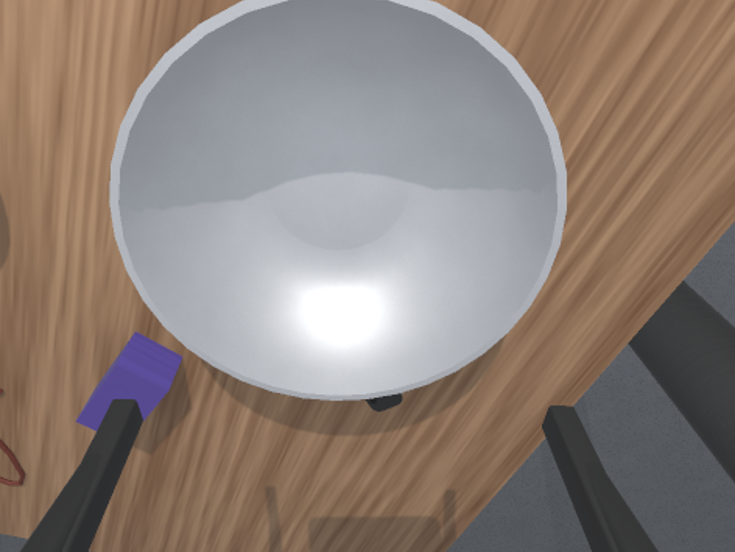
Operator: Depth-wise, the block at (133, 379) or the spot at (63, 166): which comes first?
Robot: The spot at (63, 166).
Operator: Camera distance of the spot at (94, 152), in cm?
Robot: 20.1 cm.
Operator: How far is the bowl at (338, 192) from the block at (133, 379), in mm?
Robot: 138 mm.
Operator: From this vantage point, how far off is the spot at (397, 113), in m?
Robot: 0.194 m.
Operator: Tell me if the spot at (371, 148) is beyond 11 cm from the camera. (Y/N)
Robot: Y.
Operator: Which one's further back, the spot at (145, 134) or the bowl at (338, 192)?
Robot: The bowl at (338, 192).
